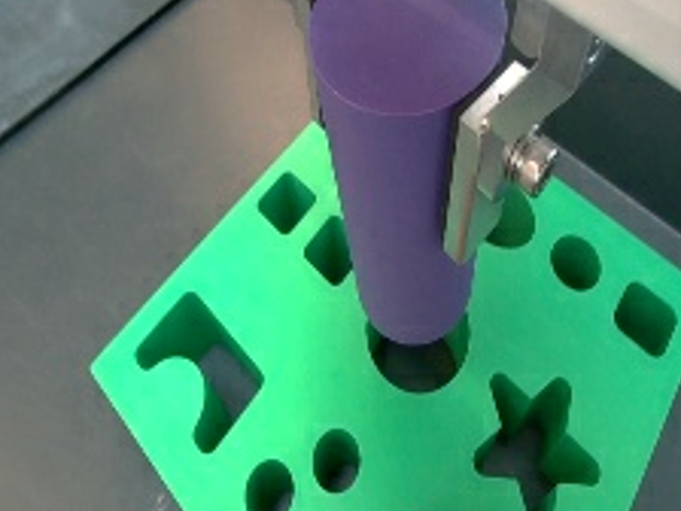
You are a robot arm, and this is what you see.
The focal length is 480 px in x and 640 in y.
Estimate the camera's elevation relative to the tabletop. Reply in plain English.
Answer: It's 10.6 inches up.
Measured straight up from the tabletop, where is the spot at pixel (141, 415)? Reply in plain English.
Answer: Its height is 2.0 inches.
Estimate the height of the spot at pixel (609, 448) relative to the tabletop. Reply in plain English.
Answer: Its height is 1.9 inches.
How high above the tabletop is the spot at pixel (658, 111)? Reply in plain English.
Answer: Its height is 2.2 inches.
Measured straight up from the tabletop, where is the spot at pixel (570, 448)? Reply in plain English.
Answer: It's 1.6 inches up.
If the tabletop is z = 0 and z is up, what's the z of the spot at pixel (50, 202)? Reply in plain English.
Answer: Its height is 0.0 inches.
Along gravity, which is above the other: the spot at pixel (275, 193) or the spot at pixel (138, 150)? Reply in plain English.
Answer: The spot at pixel (275, 193) is higher.
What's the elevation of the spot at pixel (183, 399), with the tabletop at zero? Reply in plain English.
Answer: Its height is 1.9 inches.
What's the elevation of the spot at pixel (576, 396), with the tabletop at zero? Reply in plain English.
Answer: It's 1.9 inches up.
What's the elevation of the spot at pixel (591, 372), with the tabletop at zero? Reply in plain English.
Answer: Its height is 1.9 inches.
